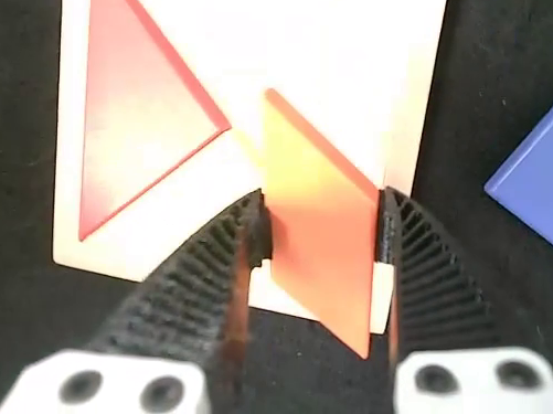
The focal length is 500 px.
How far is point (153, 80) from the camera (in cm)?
16.6
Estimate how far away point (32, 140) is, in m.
0.183
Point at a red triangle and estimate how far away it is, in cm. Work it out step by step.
Location: (150, 113)
Endpoints: (86, 99), (215, 105)
Span in the image = √((215 − 86)² + (105 − 99)²) = 129 px
Actual span ≈ 4.5 cm
Depth = focal length × actual span / span in the image = 500 × 4.5 / 129 = 17.4 cm
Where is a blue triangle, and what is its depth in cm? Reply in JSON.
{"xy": [550, 182], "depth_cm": 15.3}
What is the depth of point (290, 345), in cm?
18.2
